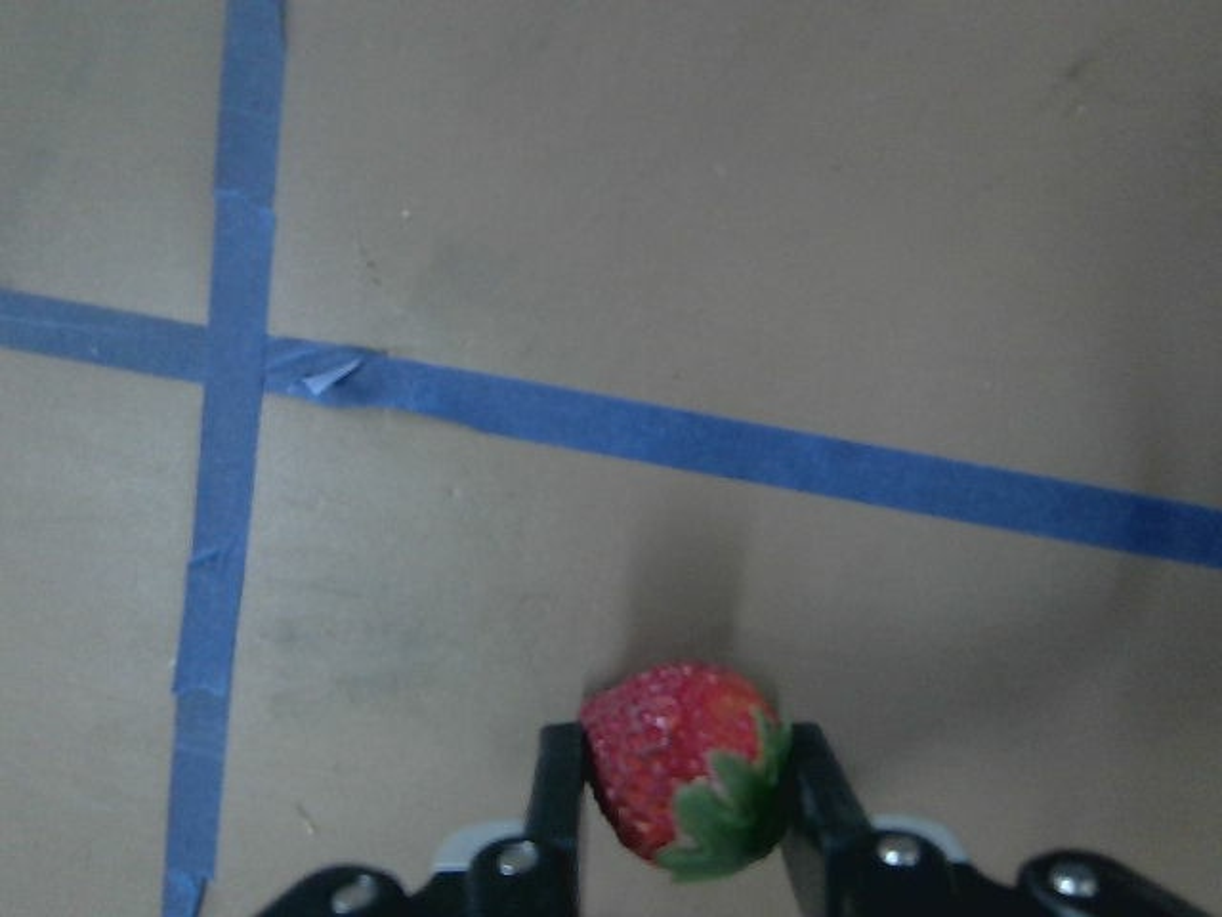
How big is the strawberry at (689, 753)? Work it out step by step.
Physical size ~ 3.2 cm
Opposite edges: (672, 663), (713, 875)
Size in pixels = sqrt((713 - 672)**2 + (875 - 663)**2) = 216 px
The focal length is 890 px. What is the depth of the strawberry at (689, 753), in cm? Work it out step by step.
Distance = focal length * physical size / size in pixels = 890 * 3.2 / 216 = 13.2 cm
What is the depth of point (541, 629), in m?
0.16
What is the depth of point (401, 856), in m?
0.17
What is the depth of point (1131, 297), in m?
0.14
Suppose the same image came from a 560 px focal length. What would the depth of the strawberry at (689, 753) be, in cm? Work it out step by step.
Distance = focal length * physical size / size in pixels = 560 * 3.2 / 216 = 8.3 cm
